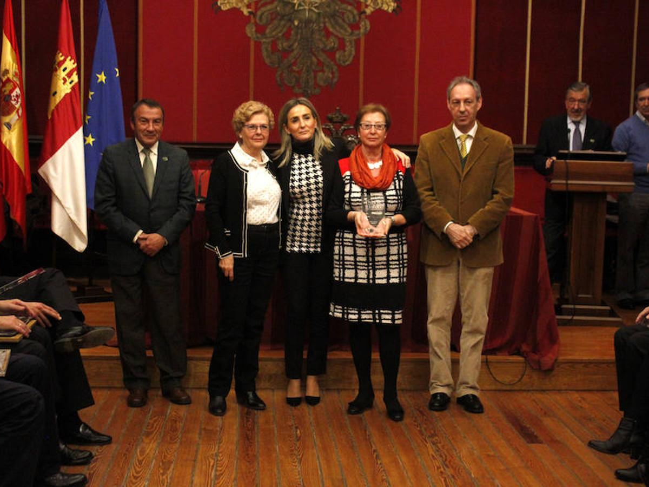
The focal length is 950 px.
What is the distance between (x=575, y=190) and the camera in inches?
230

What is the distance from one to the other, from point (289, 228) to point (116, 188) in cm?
91

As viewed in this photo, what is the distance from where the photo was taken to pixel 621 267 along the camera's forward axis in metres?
6.75

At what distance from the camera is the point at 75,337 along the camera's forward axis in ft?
13.7

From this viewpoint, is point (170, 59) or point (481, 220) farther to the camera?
point (170, 59)

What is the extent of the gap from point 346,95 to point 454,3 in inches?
46.2

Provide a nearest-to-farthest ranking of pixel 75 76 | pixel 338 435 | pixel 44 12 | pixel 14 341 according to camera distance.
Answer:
1. pixel 14 341
2. pixel 338 435
3. pixel 75 76
4. pixel 44 12

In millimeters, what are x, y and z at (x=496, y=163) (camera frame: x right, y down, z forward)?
(876, -406, 4819)

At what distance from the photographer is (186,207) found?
4874mm

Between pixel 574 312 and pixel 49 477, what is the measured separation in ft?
11.7

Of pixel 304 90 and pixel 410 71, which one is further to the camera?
pixel 410 71

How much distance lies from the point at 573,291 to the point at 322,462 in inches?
98.7

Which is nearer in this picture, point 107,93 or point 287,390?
point 287,390

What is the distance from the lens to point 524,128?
26.3 feet

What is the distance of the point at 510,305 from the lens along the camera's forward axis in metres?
5.40

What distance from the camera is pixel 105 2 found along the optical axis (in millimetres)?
6477

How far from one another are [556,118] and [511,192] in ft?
5.96

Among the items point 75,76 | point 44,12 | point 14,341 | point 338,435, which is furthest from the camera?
point 44,12

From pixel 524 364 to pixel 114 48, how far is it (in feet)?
11.2

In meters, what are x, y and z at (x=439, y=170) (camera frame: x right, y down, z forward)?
(0.59, -0.37, 4.85)

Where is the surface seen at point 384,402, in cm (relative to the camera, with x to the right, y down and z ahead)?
(32, 85, 503)

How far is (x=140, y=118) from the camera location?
4.81m

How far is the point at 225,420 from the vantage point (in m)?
4.72
